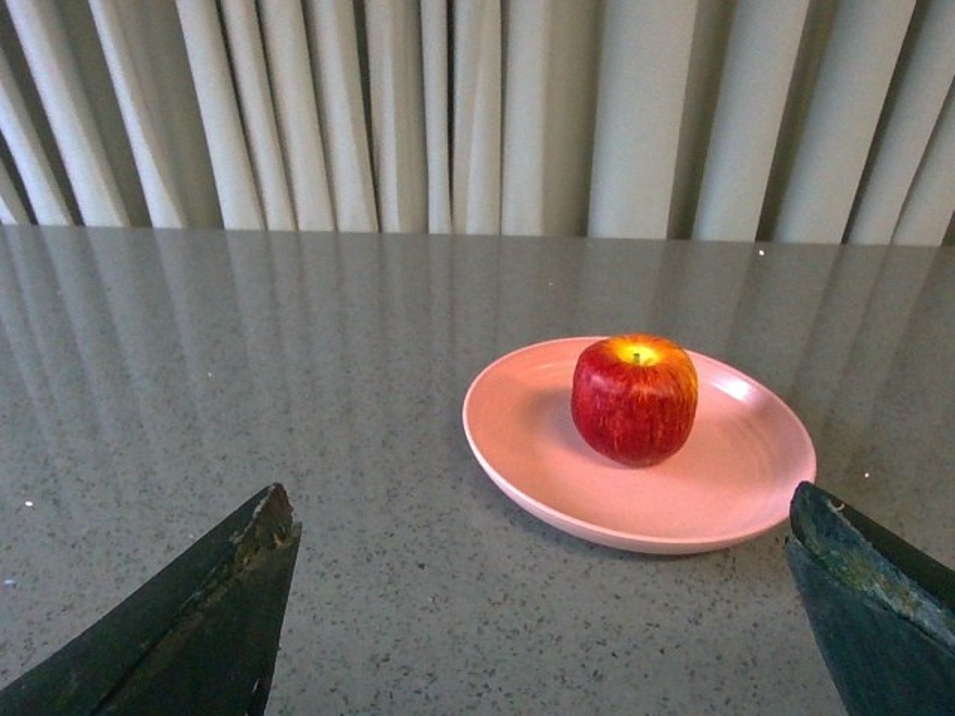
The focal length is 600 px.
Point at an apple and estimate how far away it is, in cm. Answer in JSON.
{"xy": [634, 400], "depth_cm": 30.2}
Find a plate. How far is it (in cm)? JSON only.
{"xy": [523, 436], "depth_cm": 36.1}
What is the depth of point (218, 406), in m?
0.39
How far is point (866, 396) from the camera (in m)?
0.42
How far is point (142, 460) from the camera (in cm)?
34.4
